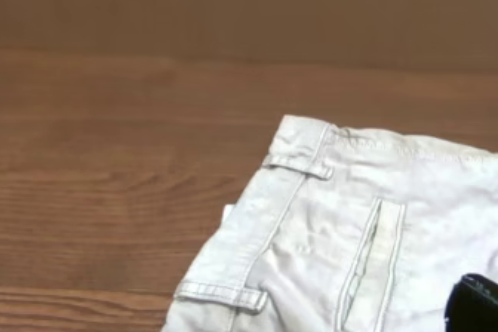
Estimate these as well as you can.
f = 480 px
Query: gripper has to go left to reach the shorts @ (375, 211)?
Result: No
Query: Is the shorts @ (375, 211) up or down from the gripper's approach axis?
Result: Go down.
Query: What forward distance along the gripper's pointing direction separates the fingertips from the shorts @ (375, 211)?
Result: 19.7cm in the pointing direction.
